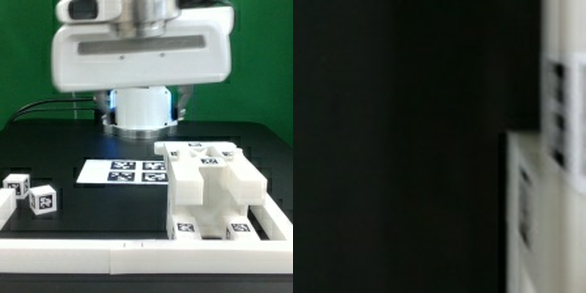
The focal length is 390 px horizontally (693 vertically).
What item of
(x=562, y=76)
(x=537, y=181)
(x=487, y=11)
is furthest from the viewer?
(x=487, y=11)

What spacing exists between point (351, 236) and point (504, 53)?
10.5 centimetres

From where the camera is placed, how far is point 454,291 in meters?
0.23

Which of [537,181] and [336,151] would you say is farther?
[336,151]

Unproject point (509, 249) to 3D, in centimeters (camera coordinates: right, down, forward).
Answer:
(4.1, 3.4, 22.9)

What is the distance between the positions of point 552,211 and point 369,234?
12.3 cm

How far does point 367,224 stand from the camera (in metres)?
0.23

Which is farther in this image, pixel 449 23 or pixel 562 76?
pixel 449 23

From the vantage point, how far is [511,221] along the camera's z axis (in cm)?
22.2

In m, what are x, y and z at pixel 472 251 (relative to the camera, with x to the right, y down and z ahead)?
(0.019, 0.035, 0.233)

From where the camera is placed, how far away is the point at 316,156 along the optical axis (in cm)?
22.6

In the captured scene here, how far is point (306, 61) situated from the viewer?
22.1cm

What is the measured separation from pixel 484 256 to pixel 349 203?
80mm

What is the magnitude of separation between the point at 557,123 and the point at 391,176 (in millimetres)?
116

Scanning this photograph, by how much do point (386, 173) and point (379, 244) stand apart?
0.078ft

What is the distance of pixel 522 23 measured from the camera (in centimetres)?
22.1

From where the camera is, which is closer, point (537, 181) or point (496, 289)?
point (537, 181)

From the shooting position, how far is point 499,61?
8.77 inches

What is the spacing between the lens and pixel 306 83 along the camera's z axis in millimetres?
223

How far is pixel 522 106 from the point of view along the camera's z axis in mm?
225

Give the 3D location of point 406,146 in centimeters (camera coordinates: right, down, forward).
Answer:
(-1.8, 0.0, 22.6)

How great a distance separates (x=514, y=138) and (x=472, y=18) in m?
0.04

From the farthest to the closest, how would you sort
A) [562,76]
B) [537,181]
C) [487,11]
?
[487,11] → [537,181] → [562,76]
